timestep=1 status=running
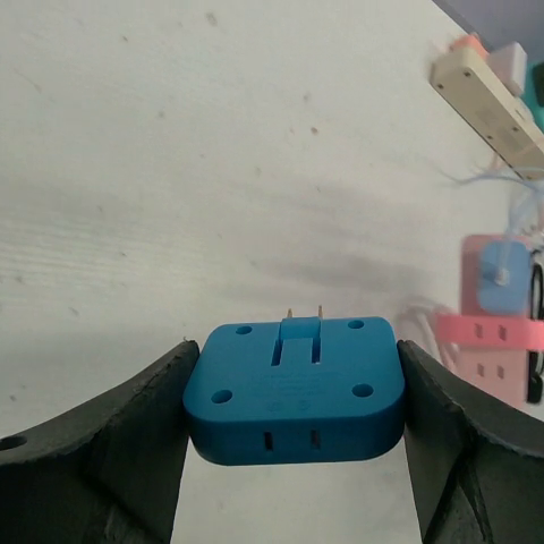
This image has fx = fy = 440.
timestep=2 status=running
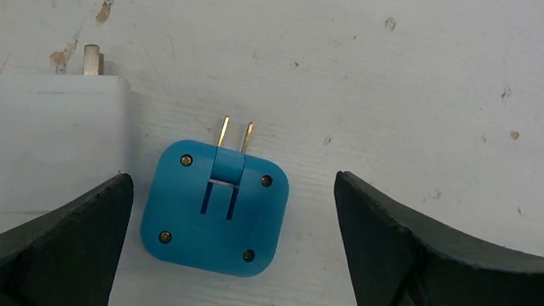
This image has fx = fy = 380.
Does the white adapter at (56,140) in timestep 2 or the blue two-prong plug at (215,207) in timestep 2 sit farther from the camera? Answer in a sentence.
The blue two-prong plug is the farther one.

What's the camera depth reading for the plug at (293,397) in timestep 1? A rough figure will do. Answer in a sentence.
I'd say 0.12 meters.

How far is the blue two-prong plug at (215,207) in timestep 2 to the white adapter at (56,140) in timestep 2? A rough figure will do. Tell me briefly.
Roughly 0.07 meters in a straight line.

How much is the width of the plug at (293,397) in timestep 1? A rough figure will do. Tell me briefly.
Looks like 0.06 meters.

